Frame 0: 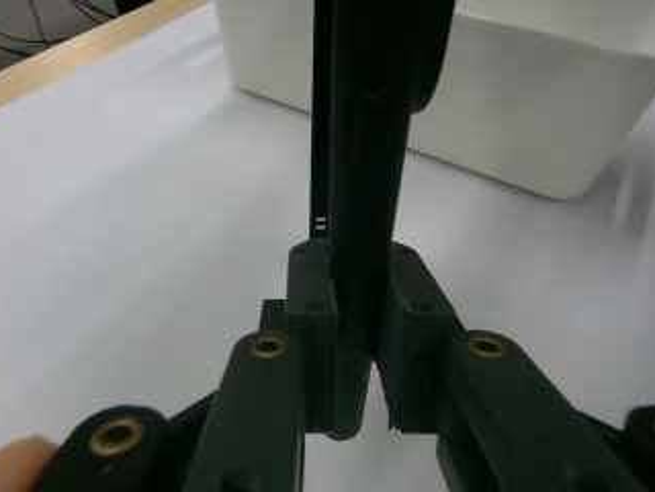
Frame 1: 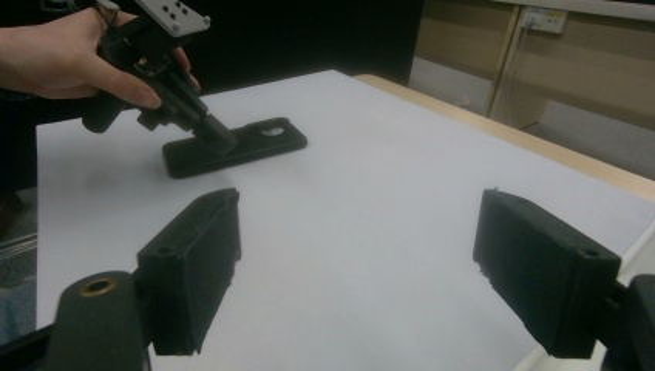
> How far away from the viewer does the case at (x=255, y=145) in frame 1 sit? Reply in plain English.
The photo places the case at (x=255, y=145) in frame 1 at a depth of 39.9 cm.
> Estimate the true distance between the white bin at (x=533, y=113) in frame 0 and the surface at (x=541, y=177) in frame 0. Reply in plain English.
The estimated distance from the surface at (x=541, y=177) in frame 0 to the white bin at (x=533, y=113) in frame 0 is 4.1 cm.
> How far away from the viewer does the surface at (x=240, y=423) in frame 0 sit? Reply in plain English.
The surface at (x=240, y=423) in frame 0 has a depth from the camera of 5.6 cm.
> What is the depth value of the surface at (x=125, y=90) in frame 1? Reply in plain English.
The depth of the surface at (x=125, y=90) in frame 1 is 27.1 cm.
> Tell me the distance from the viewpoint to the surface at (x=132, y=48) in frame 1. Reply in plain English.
The camera is separated from the surface at (x=132, y=48) in frame 1 by 28.2 cm.
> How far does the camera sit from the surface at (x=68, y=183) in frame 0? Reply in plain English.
The distance between the lens and the surface at (x=68, y=183) in frame 0 is 27.1 cm.
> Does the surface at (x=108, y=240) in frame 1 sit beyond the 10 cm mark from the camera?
yes
